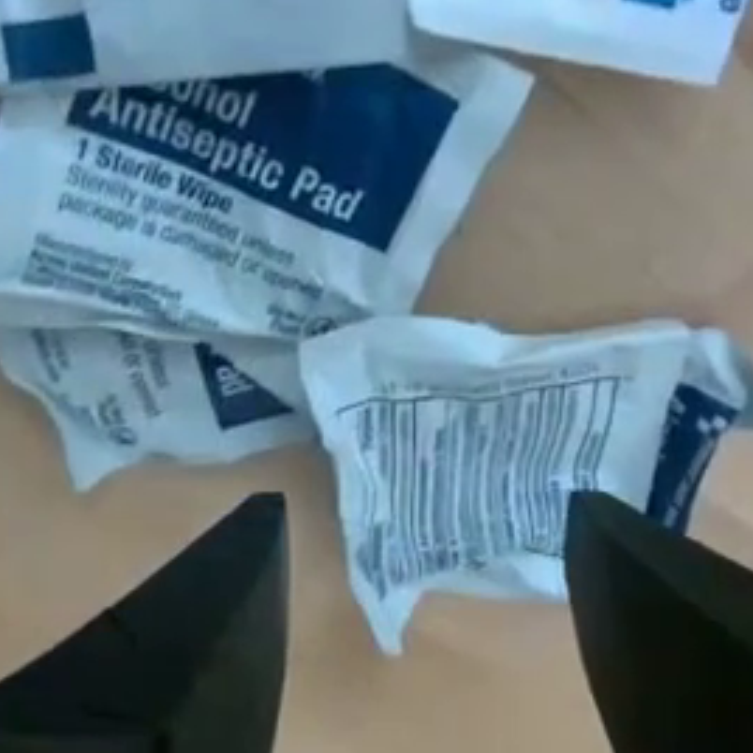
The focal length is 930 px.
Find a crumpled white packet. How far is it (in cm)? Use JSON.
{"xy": [515, 456], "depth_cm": 12.1}
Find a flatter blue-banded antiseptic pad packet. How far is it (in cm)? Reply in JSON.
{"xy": [228, 195], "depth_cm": 10.2}
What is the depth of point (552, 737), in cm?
15.9
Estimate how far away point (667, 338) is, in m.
0.12
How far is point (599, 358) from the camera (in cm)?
11.8
